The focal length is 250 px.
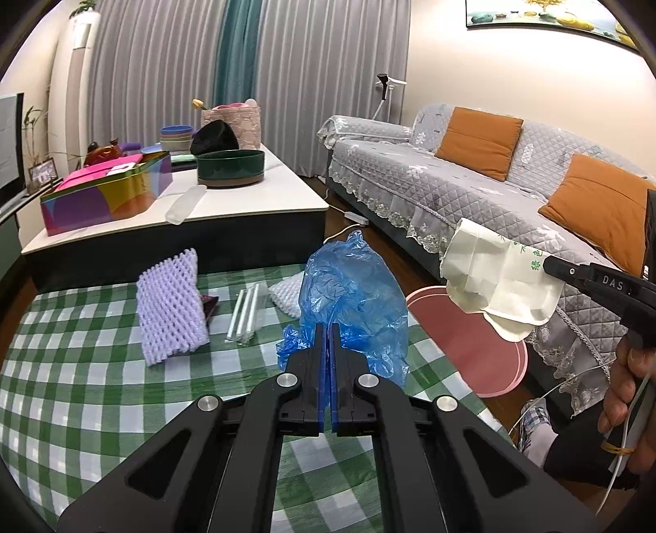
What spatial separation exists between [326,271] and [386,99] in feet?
7.706

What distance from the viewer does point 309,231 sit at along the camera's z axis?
0.387 meters

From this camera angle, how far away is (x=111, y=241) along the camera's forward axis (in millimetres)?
269

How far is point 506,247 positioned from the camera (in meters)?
0.224

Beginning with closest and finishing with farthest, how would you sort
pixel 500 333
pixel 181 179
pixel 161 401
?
pixel 161 401 → pixel 500 333 → pixel 181 179

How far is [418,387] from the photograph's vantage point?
0.237 meters

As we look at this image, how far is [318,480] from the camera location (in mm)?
151

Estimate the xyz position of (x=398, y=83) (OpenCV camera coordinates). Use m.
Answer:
(0.621, -1.619, 1.731)

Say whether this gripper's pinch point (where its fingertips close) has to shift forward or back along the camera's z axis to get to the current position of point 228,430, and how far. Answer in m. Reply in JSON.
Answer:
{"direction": "back", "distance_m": 0.069}

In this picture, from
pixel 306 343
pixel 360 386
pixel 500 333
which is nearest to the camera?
pixel 360 386

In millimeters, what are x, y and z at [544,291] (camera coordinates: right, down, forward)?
(213, 24, 180)

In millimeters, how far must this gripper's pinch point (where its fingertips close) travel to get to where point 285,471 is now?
140

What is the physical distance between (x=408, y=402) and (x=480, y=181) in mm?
1062

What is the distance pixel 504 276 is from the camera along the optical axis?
22.1 cm

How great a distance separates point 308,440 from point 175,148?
0.857 metres

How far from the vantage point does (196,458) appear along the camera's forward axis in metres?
0.042

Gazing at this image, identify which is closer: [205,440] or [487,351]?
[205,440]

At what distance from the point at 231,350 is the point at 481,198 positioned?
2.437ft

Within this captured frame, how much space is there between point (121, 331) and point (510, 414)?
0.845 m

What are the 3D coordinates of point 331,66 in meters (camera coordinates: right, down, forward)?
(0.028, -1.753, 1.686)

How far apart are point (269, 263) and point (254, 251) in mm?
33

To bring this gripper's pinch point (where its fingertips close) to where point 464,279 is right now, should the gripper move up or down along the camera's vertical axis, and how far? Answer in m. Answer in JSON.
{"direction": "up", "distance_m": 0.023}

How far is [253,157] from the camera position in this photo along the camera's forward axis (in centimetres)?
43.2

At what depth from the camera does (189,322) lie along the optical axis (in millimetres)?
231

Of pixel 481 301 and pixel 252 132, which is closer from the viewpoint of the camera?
pixel 481 301

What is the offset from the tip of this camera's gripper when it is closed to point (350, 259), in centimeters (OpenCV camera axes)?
(1.2, -3.9, 0.5)

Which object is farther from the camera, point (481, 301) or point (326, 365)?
point (481, 301)
